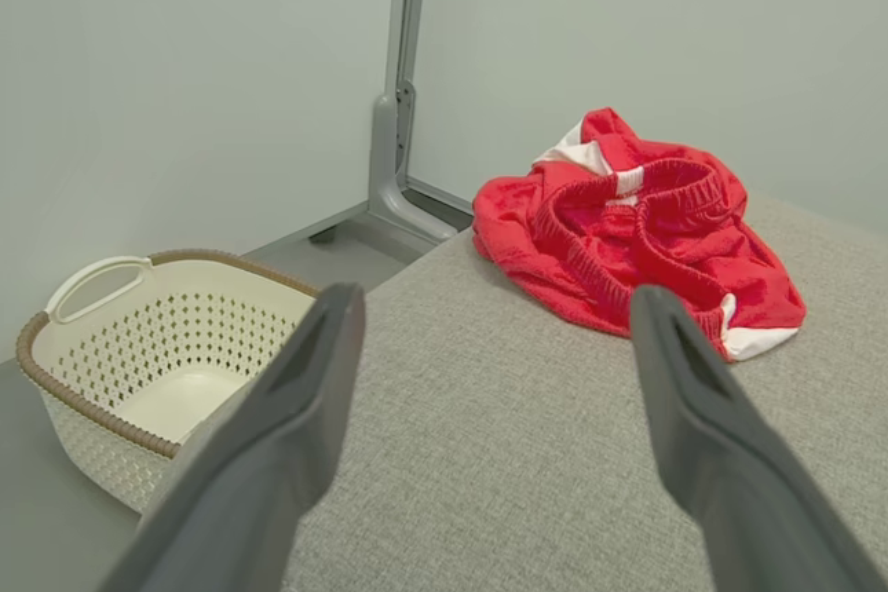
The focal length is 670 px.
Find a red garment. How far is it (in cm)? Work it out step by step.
Position in the image: (620, 212)
Opposite edges: (507, 178), (805, 312)
Span in the image = sqrt((805 - 507)^2 + (312 - 178)^2) = 327 px
Actual span ≈ 19.0 cm
Distance from the camera = focal length * actual span / span in the image = 670 * 19.0 / 327 = 38.9 cm
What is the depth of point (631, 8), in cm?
86.0
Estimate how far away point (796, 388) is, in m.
0.327
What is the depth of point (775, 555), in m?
0.064
